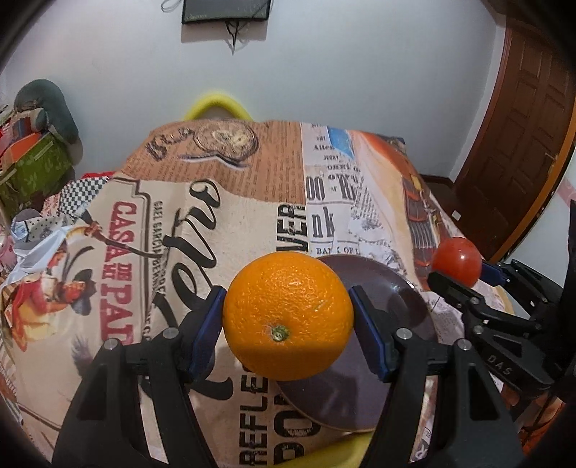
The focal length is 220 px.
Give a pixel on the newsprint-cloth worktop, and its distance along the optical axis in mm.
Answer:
(216, 223), 272 mm

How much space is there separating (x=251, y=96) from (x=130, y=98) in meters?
0.663

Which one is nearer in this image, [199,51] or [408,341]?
[408,341]

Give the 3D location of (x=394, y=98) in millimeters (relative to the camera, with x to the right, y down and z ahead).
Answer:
(672, -853, 1108)

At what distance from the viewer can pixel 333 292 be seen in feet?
0.309

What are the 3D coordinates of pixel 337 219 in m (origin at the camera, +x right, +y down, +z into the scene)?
(0.073, -0.019, 0.321)

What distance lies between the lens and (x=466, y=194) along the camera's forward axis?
1561 millimetres

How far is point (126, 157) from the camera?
39.04 inches

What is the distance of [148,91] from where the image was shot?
784mm

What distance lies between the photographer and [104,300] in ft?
0.524

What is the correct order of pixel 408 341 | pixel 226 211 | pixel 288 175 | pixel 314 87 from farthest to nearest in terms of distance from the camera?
pixel 314 87
pixel 288 175
pixel 226 211
pixel 408 341

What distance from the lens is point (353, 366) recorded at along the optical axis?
0.177 meters

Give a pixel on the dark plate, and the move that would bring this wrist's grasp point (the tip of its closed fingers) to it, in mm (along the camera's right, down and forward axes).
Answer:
[378,396], offset (84, 118, 21)

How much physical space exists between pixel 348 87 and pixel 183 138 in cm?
108.5

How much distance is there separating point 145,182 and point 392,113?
146.4cm

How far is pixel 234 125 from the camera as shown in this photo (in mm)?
418

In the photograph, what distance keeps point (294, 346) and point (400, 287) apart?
0.205 metres

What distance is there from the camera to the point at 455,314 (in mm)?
224
